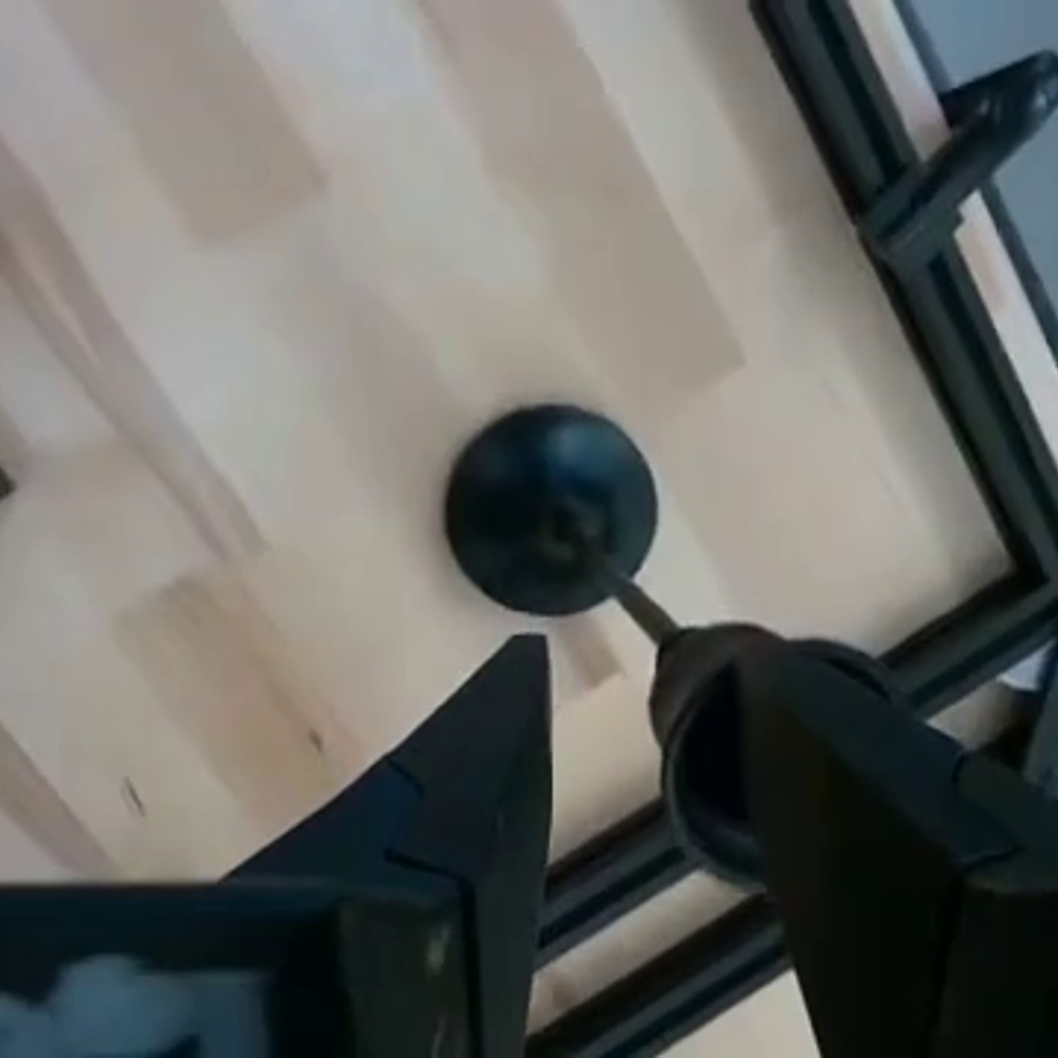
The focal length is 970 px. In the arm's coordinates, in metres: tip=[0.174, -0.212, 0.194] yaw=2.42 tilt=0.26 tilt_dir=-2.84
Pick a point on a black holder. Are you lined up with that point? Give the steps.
Black holder: at (553, 506)
Spot straight below the gripper: (505, 502)
Gap right in the picture: about 0.015 m
Gap up in the picture: about -0.002 m
Picture right, in the arm's axes = (cos(yaw), sin(yaw)) = (cos(2.42), sin(2.42)) = (-0.751, 0.661)
Picture up, in the arm's axes = (-sin(yaw), cos(yaw)) = (-0.661, -0.751)
Move = gap right * picture right + gap up * picture up = 0.015 * (-0.751, 0.661) + (-0.002) * (-0.661, -0.751) = (-0.010, 0.011) m
Goal = tip + move = (0.174, -0.212) + (-0.010, 0.011) = (0.164, -0.201) m
Length of the move = sqrt((-0.010)^2 + 0.011^2) = 0.015 m
Lined up (within 0.02 m)? 0.015 < 0.02, so yes
